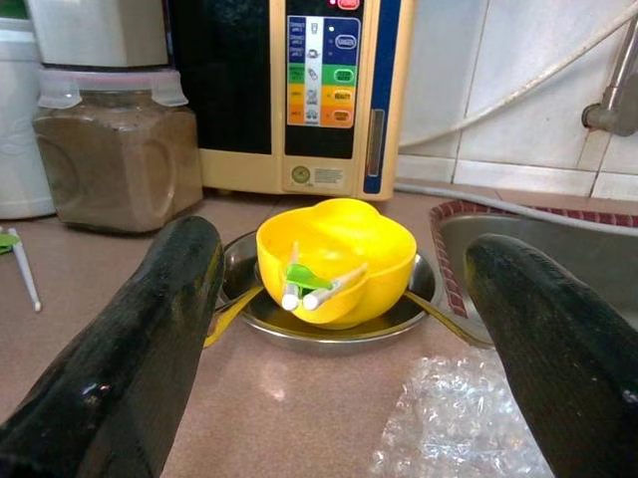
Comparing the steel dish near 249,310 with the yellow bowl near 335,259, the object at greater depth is the yellow bowl.
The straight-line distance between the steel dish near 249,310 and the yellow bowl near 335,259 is 87 millimetres.
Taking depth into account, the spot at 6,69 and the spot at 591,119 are 622 millimetres apart.
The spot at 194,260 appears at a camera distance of 83 millimetres.
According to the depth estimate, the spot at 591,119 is 500 millimetres from the camera.
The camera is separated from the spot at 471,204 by 501 millimetres.
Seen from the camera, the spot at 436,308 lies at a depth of 238 millimetres.
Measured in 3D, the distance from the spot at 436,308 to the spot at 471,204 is 300 millimetres.
